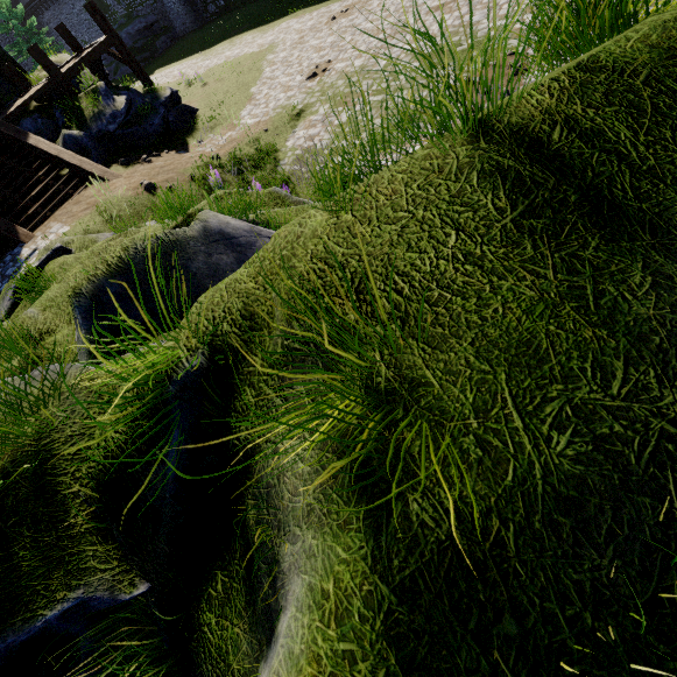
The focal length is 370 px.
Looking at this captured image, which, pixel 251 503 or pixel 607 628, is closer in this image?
pixel 607 628

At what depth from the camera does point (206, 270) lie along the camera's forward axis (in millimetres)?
4459

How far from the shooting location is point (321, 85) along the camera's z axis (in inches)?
517

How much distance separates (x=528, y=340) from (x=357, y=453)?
760 millimetres

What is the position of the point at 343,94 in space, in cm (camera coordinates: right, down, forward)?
(15, -802, 1201)

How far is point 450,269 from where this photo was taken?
1571 mm

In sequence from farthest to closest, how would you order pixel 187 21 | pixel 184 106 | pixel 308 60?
pixel 187 21, pixel 184 106, pixel 308 60

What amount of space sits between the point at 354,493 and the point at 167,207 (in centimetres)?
604

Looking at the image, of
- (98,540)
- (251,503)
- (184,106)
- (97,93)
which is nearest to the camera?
(251,503)

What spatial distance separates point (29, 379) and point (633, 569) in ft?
11.0

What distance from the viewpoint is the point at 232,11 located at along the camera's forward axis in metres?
29.2

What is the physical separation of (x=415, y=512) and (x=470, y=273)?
94 cm

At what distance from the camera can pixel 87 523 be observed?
2200mm

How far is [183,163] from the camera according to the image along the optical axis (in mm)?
12215

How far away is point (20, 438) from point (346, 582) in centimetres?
233

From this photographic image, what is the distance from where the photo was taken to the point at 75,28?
129ft

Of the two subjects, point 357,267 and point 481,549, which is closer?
point 481,549

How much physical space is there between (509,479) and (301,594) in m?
0.88

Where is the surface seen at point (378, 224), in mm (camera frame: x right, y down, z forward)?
(197, -573, 1852)

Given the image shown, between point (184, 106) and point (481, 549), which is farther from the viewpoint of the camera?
point (184, 106)

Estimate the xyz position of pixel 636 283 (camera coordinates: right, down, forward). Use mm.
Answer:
(1117, -208, 1426)

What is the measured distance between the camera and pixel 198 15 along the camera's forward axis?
3147cm

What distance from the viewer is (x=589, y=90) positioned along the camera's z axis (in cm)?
177
